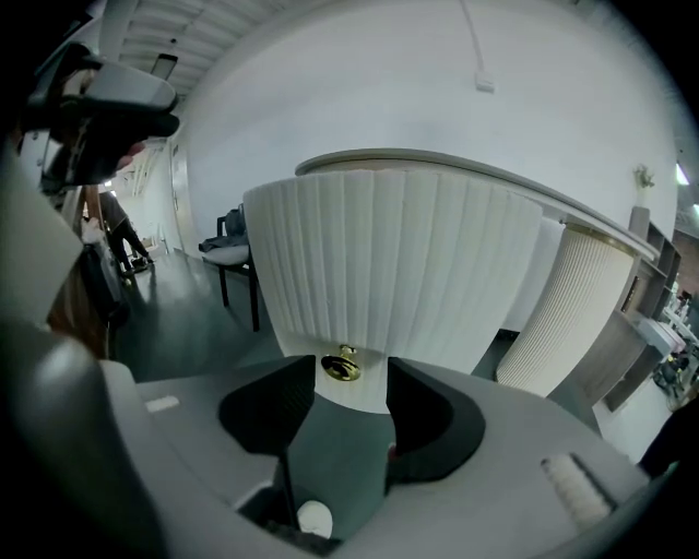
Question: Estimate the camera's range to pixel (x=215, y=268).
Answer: About 1.600 m.

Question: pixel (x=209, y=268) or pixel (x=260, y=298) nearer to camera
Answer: Pixel (x=260, y=298).

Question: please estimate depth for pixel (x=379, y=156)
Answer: About 0.194 m.

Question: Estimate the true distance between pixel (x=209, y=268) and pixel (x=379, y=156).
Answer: About 2.239 m.

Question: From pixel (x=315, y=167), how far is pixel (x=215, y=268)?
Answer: About 2.038 m.

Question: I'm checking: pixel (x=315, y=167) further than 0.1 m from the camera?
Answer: Yep.

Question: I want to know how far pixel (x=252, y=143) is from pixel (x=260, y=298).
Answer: About 1.179 m.

